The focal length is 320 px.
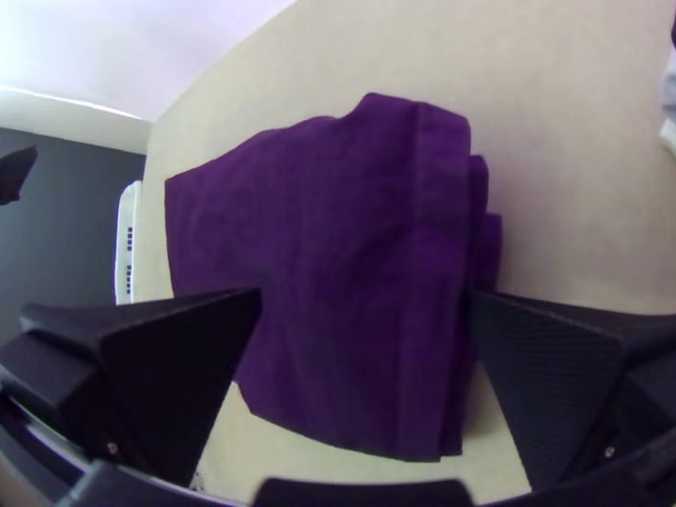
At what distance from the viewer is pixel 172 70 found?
592 millimetres

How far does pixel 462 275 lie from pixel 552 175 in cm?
6.9

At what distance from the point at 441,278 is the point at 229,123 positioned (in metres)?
0.307

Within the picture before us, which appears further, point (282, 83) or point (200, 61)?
point (200, 61)

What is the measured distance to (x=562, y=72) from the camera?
4.30 inches

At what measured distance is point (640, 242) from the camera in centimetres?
9.1

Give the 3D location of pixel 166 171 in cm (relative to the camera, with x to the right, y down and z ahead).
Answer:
(-29.2, -12.9, 47.8)

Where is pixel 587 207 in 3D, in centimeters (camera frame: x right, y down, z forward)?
(10.7, -1.7, 10.8)

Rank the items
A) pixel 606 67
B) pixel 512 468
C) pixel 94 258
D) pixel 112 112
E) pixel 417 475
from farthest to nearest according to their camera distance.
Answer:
pixel 94 258, pixel 112 112, pixel 417 475, pixel 512 468, pixel 606 67

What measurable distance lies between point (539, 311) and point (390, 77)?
0.172 m

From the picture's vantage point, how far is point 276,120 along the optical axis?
0.260 meters

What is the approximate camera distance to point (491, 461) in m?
0.133

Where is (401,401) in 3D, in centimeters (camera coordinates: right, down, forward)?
(2.3, 5.8, 11.4)

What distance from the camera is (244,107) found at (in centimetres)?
30.2

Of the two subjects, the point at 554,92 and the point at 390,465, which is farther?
the point at 390,465

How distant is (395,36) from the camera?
17.6 centimetres

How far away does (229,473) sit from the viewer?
0.337 meters

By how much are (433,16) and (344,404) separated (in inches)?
8.80

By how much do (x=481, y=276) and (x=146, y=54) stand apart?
29.36 inches

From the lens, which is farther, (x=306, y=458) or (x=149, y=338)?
(x=306, y=458)

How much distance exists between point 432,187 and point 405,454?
10.9 cm

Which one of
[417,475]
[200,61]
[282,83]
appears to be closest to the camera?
[417,475]

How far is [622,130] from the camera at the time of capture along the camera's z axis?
0.303 feet
